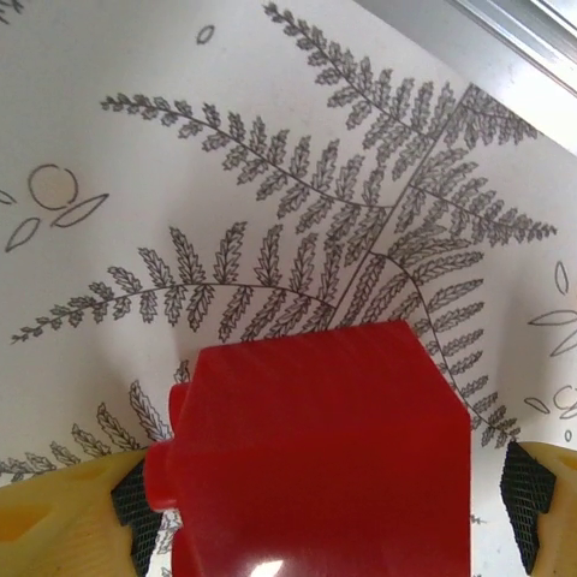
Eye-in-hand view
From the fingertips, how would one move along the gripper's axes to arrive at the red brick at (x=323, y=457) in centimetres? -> 0.2cm to the left, 2.7cm up, 2.4cm back
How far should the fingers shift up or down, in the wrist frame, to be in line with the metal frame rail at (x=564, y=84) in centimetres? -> 6.9cm up
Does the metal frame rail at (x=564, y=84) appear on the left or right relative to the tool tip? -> Right
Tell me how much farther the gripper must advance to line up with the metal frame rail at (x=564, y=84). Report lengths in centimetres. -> Approx. 2.3cm
